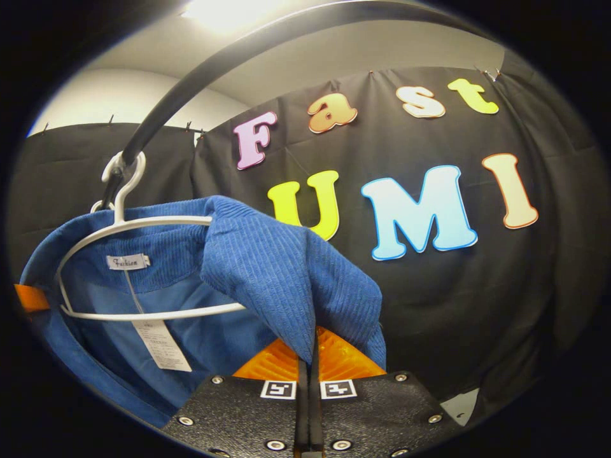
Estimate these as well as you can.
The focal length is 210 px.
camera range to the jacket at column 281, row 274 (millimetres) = 109
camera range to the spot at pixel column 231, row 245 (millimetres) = 121
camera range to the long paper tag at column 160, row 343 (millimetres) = 136
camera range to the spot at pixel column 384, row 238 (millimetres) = 623
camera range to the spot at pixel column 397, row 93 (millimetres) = 619
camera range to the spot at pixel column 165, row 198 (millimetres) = 914
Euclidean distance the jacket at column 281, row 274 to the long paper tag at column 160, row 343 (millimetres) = 175
